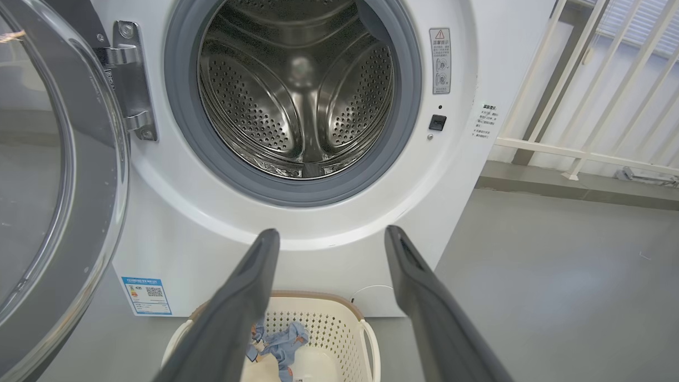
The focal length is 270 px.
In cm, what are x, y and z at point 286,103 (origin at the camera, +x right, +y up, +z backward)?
(-11.9, 19.9, -62.3)

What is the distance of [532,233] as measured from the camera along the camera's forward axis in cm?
101.5

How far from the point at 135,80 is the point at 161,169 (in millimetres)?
118

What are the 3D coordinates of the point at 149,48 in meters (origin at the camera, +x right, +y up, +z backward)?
(-0.207, 0.155, -0.289)

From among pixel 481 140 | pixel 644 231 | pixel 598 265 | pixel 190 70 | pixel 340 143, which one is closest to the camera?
pixel 190 70

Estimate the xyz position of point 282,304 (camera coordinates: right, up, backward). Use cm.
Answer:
(-9.7, -19.4, -47.0)

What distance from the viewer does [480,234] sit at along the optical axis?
0.958 m

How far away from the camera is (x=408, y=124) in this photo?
37.8cm

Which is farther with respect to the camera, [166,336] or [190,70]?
[166,336]

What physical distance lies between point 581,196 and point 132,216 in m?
1.706

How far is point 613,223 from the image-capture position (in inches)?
45.31

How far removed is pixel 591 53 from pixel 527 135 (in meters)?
0.406

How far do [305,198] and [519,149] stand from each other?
1432 millimetres

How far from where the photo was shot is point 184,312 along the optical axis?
0.497m

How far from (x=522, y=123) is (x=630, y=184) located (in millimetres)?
707

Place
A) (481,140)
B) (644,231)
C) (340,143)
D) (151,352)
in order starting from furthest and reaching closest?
(644,231), (340,143), (151,352), (481,140)

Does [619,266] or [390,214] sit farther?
[619,266]

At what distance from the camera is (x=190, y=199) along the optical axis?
391 millimetres

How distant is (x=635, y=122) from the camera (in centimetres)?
117.6

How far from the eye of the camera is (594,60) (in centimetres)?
108.5

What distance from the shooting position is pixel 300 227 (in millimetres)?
448

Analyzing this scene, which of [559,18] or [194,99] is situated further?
[559,18]

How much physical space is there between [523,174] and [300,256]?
4.373 feet
